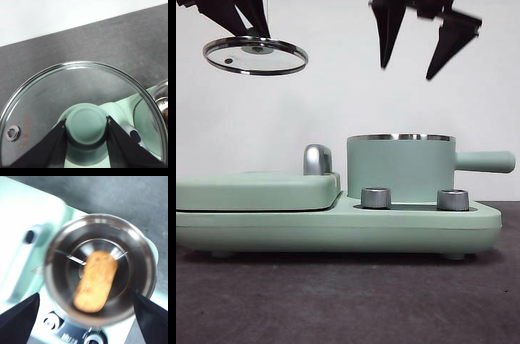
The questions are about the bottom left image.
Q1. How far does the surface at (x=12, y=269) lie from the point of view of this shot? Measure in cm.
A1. Approximately 23.9 centimetres.

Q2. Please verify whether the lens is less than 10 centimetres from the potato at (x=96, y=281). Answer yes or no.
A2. no

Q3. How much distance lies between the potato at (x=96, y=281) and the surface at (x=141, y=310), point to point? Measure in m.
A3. approx 0.109 metres

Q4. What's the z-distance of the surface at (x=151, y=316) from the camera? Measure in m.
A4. About 0.091 metres.

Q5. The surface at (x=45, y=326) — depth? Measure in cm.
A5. Roughly 28.2 centimetres from the viewpoint.

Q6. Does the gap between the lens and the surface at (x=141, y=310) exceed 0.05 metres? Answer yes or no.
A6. yes

